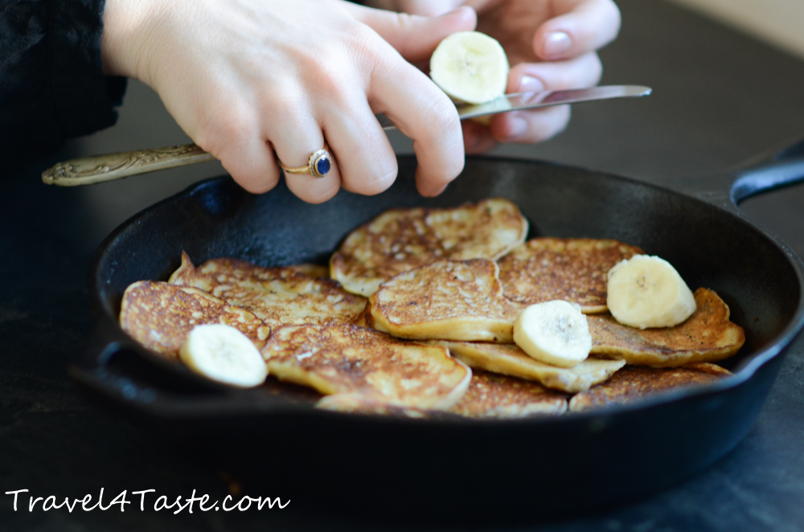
1. Guess the length of the knife. In cm, please. Tell me briefly.
It comes to about 24.5cm.
2. teleop here, will the banana slice at <648, 293> fit between the pads at 1.5cm open?
Nope.
3. What's the biggest dimension of the gold ring at <313, 164> in cm? Tell me briefly.
Maybe 1.9cm.
4. Tell me how long the golden brown pancake at <367, 365> is, end to end. In cm, please. Tell me briefly.
I make the golden brown pancake at <367, 365> about 7.4cm.
5. distance from camera to the golden brown pancake at <367, 365> in cm? Tell me briefly.
It's about 34.2cm away.
